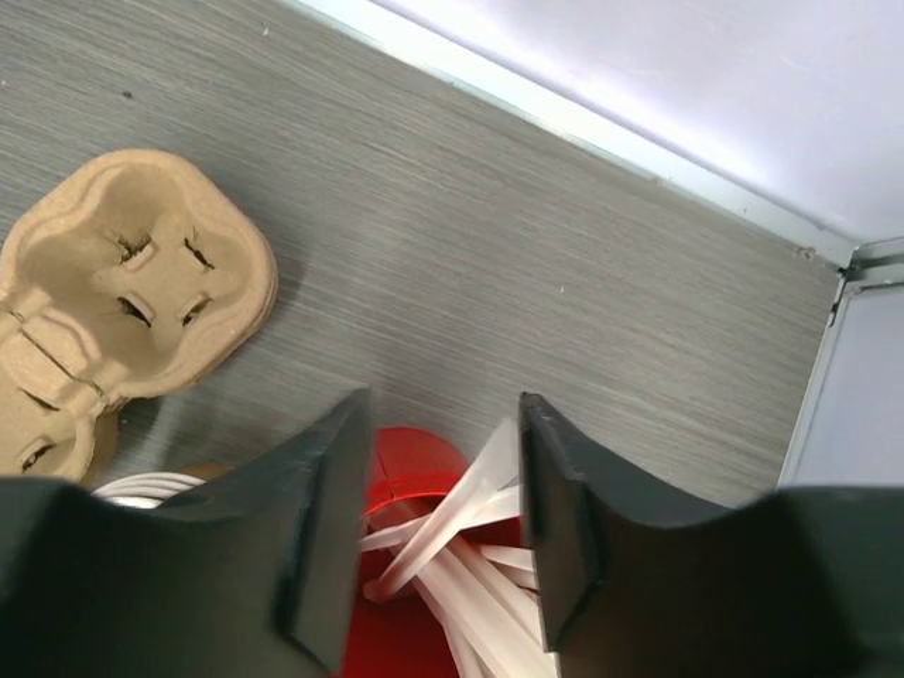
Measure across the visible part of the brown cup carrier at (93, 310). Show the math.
Physical span ≈ 10.1 cm
Edge pixels: (14, 224), (166, 391)
Apparent span = √((166 − 14)² + (391 − 224)²) = 226 px
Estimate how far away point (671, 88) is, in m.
0.349
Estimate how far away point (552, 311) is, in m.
0.367
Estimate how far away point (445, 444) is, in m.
0.325
